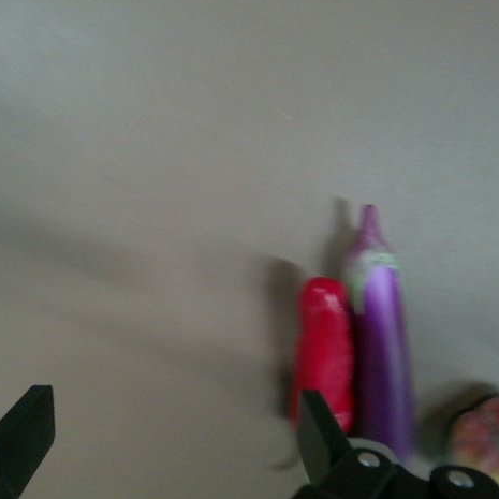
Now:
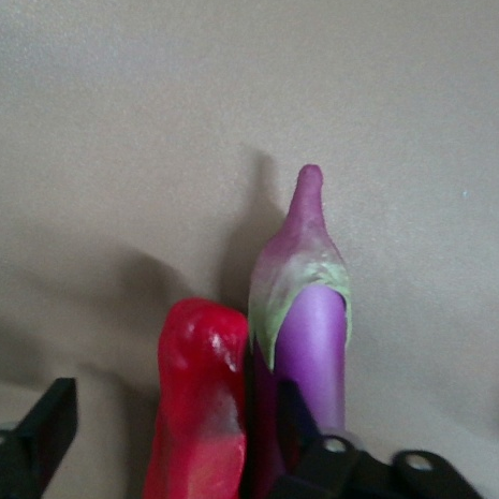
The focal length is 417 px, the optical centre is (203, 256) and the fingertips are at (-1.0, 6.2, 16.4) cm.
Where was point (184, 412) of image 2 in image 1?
[315, 333]
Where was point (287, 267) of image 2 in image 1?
[362, 258]
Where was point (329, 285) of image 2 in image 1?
[387, 265]
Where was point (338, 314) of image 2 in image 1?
[392, 281]
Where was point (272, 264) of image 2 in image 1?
[352, 257]
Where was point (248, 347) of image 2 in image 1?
[345, 301]
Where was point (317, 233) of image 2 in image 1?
[376, 239]
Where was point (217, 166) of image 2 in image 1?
[317, 209]
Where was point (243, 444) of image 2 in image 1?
[352, 354]
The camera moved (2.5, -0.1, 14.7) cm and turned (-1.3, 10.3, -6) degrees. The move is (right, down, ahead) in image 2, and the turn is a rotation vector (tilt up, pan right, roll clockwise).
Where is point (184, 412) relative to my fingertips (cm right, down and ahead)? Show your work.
Same point in image 1: (315, 333)
Lens distortion: small
With the camera's turn undone = (315, 333) rotated by (1.3, -10.3, 6) degrees = (230, 328)
Shift in y = 328 - 412 = -84 px
Pixels from centre = 328 - 256 = 72 px
Depth = (focal length * move down - pixels from centre * move ahead) / shift = (417 * (-0.1) - 72 * 14.7) / (-84) = (-41.7 - 1058.4) / (-84) = -1100.1 / (-84) = 13.1 cm
Right of the camera = (x - centre x) * depth / focal length = (184 - 203) * 13.1 / 417 = -0.6 cm
Down from the camera = (y - centre y) * depth / focal length = (412 - 256) * 13.1 / 417 = 4.9 cm
Offset = (right, down, depth) - fingertips = (-0.6, 4.9, 13.1) - (-1.0, 6.2, 16.4) = (0.4, -1.3, -3.3) cm
Between the fingers? maybe
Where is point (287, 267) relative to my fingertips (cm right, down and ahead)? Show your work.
Same point in image 1: (362, 258)
Lens distortion: small
With the camera's turn undone = (362, 258) rotated by (1.3, -10.3, 6) degrees = (280, 261)
Shift in x = 280 - 287 = -7 px, too small to triangulate
Estimated depth ≈ 14.6 cm
Right of the camera = (x - centre x) * depth / focal length = (287 - 203) * 14.6 / 417 = 2.9 cm
Down from the camera = (y - centre y) * depth / focal length = (267 - 256) * 14.6 / 417 = 0.4 cm
Offset = (right, down, depth) - fingertips = (2.9, 0.4, 14.6) - (-1.0, 6.2, 16.4) = (3.9, -5.8, -1.8) cm
Between the fingers? no
